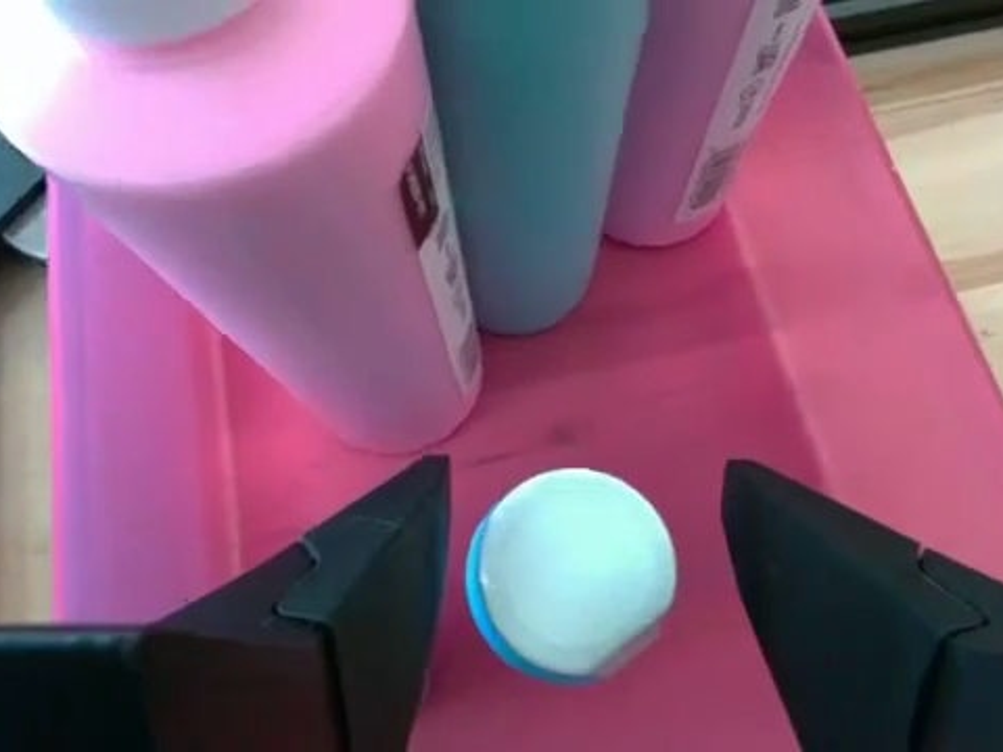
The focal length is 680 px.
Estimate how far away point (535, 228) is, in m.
0.144
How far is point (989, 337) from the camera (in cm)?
20.4
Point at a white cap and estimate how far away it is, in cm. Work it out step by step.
Position in the image: (571, 569)
Opposite edges: (494, 651), (645, 500)
Span in the image = √((645 - 494)² + (651 - 500)²) = 214 px
Real span ≈ 2.7 cm
Depth = focal length × real span / span in the image = 680 × 2.7 / 214 = 8.6 cm
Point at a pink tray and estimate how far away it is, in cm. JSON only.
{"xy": [836, 314], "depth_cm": 18.1}
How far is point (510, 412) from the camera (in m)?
0.198
